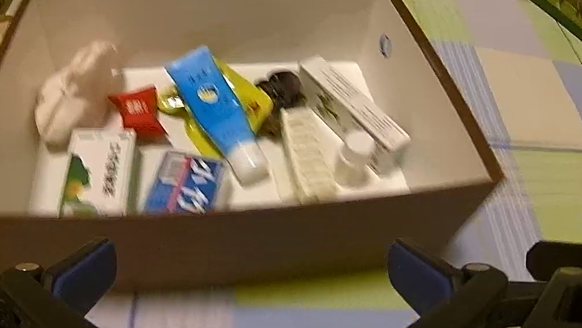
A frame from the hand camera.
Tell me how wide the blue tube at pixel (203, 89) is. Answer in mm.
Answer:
40 millimetres.
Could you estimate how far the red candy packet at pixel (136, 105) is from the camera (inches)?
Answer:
15.0 inches.
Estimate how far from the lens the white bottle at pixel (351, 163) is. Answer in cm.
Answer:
34.9 centimetres.
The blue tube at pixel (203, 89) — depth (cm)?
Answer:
39.8 centimetres.
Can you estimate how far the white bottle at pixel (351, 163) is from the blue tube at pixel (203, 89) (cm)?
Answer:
15.1 centimetres.
